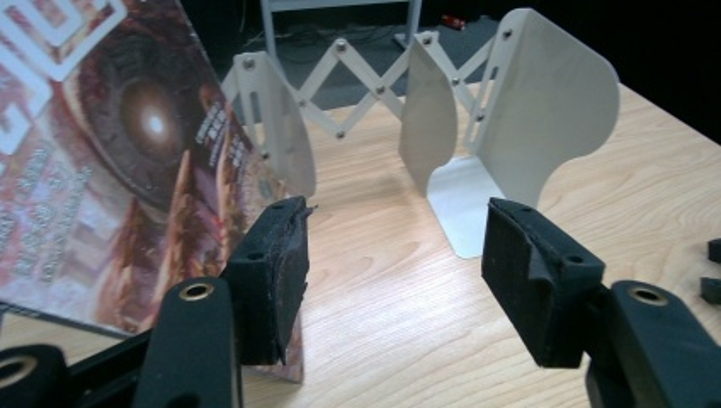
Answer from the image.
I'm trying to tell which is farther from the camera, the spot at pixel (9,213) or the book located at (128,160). book located at (128,160)
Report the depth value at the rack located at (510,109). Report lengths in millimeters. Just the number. 372
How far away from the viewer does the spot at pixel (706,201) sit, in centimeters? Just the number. 41.9
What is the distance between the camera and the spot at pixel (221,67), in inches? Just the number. 68.8
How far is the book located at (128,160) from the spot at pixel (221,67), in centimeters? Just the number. 177.1
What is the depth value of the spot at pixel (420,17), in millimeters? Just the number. 2248
